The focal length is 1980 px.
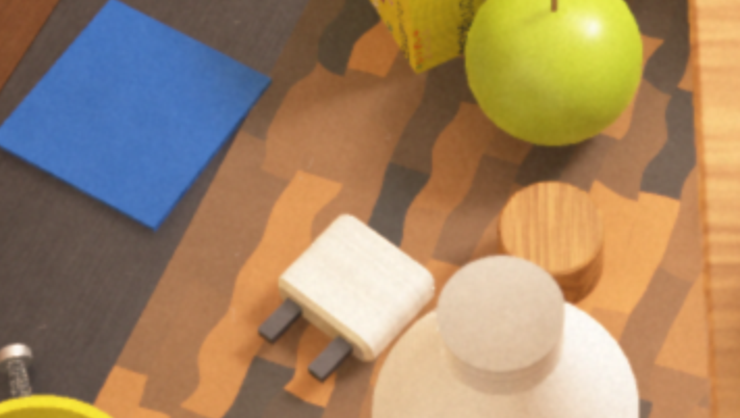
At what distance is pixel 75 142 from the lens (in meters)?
0.699

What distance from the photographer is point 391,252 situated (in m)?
0.652

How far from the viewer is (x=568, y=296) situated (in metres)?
0.647

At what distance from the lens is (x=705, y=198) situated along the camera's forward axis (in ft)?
1.197

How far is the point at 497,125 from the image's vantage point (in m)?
0.672
